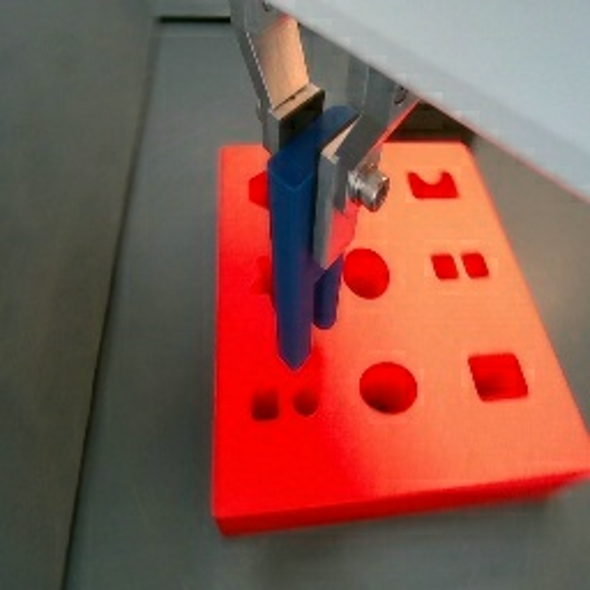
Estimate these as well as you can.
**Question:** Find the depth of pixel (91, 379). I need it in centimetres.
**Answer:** Pixel (91, 379) sits about 26.0 cm away.

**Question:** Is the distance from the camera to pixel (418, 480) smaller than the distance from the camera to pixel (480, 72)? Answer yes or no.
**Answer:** no

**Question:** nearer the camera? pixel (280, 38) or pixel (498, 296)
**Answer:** Pixel (280, 38) sits closer.

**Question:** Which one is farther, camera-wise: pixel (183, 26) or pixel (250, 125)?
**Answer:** Pixel (183, 26) is farther.

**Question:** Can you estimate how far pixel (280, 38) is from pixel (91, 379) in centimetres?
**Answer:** It comes to 22.9 cm.

